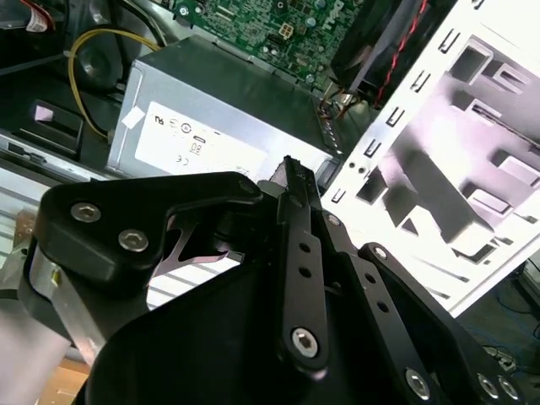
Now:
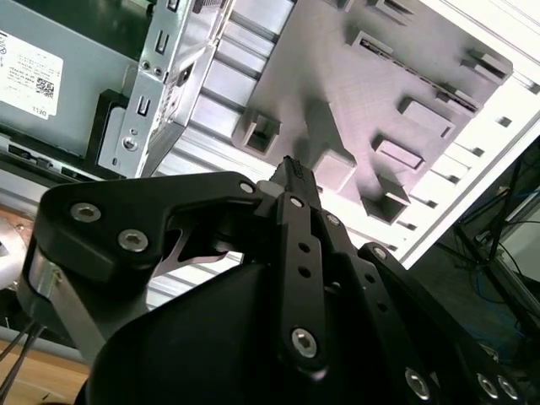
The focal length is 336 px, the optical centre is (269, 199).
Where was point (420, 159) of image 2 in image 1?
[507, 205]
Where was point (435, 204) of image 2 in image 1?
[511, 241]
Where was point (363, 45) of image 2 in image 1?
[474, 110]
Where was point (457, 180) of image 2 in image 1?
[535, 220]
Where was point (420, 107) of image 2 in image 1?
[515, 160]
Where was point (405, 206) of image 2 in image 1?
[493, 248]
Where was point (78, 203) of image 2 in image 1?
on the gripper
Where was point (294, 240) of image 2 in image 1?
on the gripper
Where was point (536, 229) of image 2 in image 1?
out of view
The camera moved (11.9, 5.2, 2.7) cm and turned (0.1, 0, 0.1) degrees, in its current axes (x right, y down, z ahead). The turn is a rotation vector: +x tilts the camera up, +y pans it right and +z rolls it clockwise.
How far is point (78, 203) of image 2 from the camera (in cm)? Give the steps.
In image 1: it moves with the camera, so can't triangulate
Depth by eye: about 7.8 cm
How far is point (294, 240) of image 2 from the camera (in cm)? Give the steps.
In image 1: it moves with the camera, so can't triangulate
Depth by eye: about 9.7 cm
